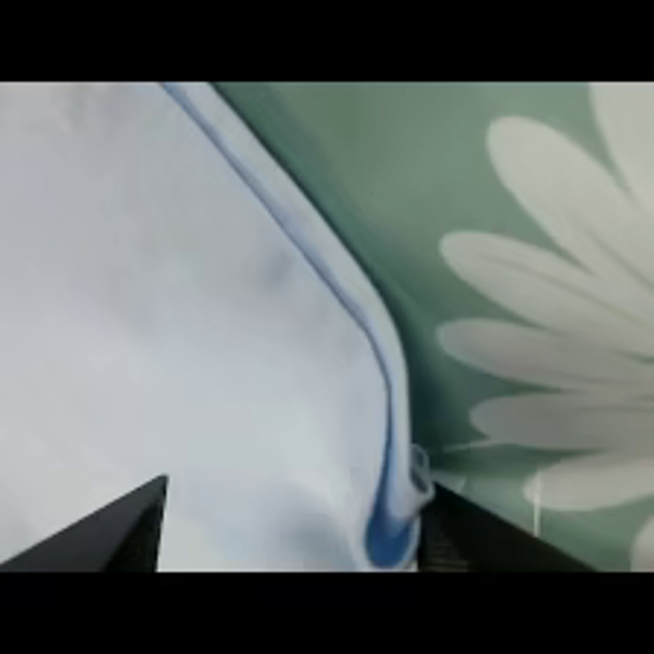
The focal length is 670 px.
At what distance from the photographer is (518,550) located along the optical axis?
141 millimetres

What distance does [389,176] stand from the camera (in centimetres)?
13.1

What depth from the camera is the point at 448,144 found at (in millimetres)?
121

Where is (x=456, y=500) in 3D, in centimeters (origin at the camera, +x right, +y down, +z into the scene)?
(4.4, 3.5, 17.0)

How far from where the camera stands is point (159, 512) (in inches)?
7.14

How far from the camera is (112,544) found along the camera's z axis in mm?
147

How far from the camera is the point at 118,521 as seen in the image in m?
0.16

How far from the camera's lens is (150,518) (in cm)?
17.4

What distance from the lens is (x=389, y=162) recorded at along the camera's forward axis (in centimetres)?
12.9

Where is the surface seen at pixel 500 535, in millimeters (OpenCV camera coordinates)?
(48, 38, 149)

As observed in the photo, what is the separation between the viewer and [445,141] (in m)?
0.12
